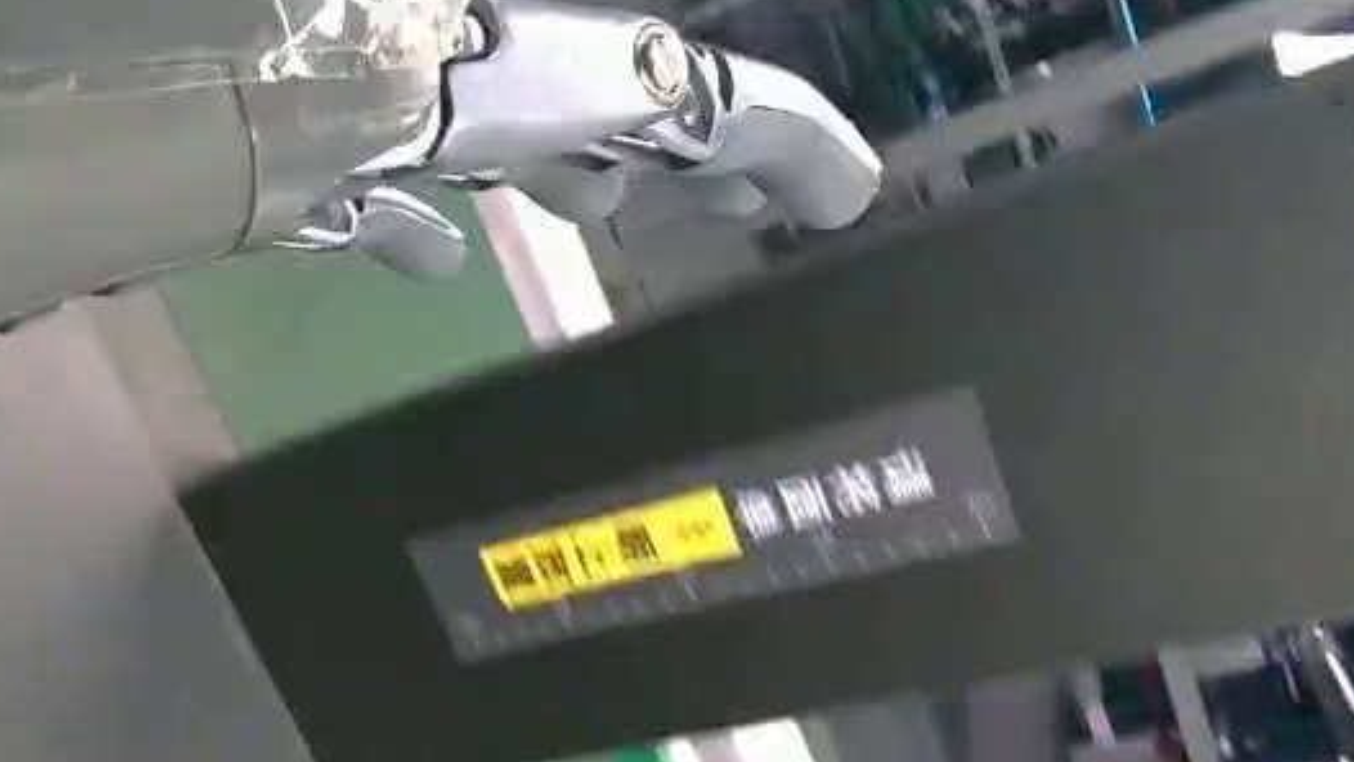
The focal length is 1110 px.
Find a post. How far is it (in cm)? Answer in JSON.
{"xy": [827, 531], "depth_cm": 35.1}
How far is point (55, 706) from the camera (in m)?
0.365
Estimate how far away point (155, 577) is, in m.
0.419
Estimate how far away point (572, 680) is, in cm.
40.4
